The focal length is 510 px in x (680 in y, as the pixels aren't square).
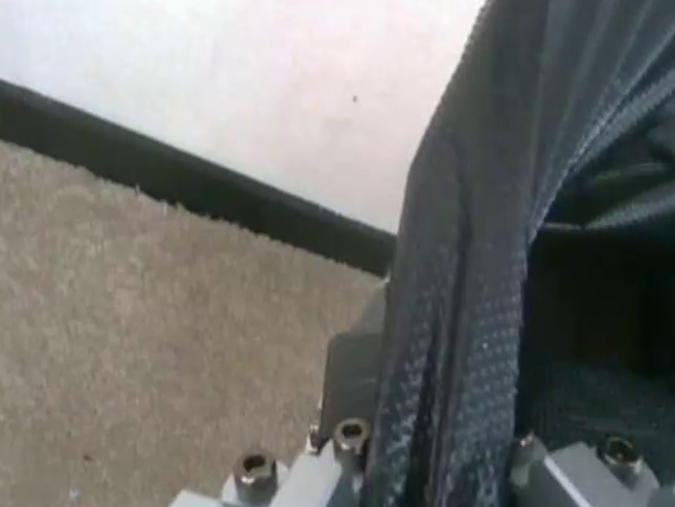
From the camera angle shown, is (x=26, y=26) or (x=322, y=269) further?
(x=322, y=269)

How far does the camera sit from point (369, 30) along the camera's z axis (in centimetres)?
40.0

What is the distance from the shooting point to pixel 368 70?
425 mm

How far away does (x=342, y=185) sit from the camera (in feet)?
1.702

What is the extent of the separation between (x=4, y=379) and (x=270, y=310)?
225mm

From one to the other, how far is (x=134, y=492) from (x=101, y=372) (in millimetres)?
82

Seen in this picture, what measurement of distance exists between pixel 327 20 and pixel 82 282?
0.274 m

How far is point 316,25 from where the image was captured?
0.402m

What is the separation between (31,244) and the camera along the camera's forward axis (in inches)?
18.19

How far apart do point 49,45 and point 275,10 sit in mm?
192

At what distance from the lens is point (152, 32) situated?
1.379ft

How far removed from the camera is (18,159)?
1.594 ft

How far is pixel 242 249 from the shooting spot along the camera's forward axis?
53.9 centimetres

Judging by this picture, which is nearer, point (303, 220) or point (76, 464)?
point (76, 464)

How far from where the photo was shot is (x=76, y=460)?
0.410 meters

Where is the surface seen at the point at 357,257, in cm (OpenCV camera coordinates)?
(2.5, 0.4, 57.4)

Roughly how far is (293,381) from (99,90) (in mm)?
262

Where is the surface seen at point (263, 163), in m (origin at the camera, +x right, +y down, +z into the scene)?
(-0.069, -0.065, 0.506)

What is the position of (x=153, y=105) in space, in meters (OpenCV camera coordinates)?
(-0.161, -0.098, 0.468)

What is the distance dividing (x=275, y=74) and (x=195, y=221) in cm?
15.8

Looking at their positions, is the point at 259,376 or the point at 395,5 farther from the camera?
the point at 259,376
